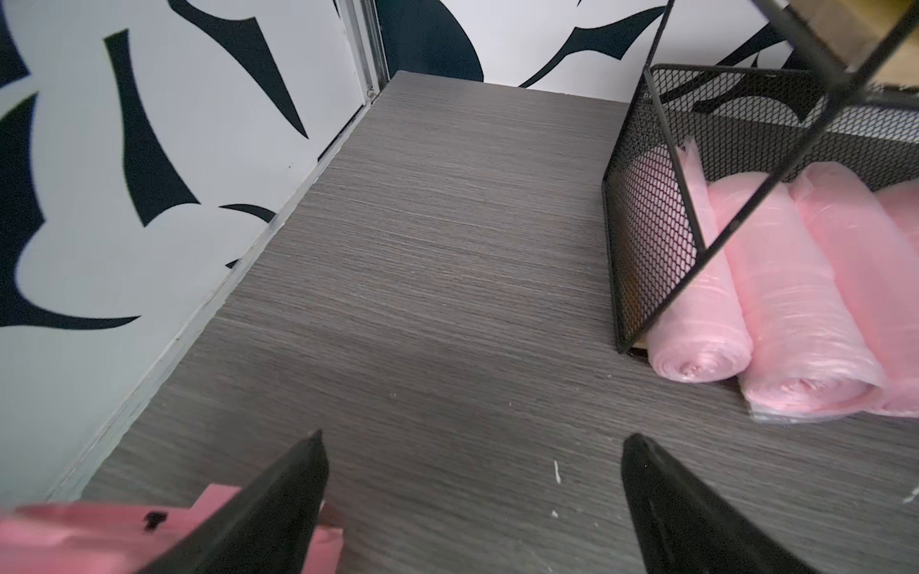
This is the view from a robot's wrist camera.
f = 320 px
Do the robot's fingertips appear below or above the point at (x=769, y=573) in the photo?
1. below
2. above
2

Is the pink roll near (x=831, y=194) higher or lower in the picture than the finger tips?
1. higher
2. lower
1

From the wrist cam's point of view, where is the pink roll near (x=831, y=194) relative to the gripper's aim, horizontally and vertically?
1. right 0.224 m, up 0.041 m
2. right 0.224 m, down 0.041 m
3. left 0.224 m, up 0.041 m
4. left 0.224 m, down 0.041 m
1

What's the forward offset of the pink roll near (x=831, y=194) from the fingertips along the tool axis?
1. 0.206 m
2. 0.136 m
2

